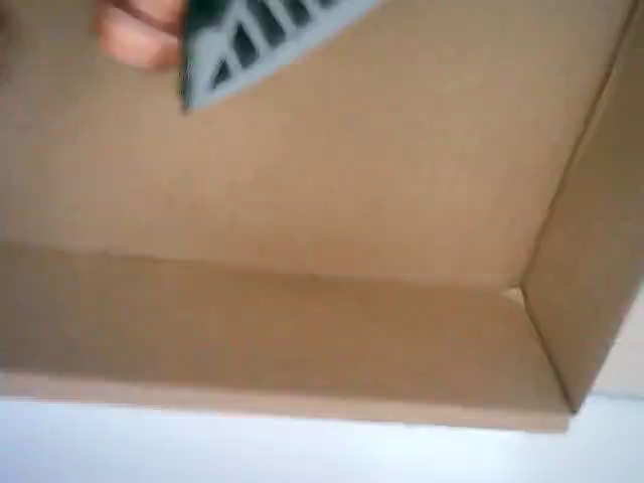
Question: So how far away from us is the point at (315, 437) in this picture in metres?
Answer: About 0.179 m

Question: So how far away from us is the point at (66, 450) in this picture in metres?
Answer: About 0.183 m

Question: Measure the point at (315, 437) to the point at (66, 450), straight line. Report lengths in metres.
Answer: About 0.101 m

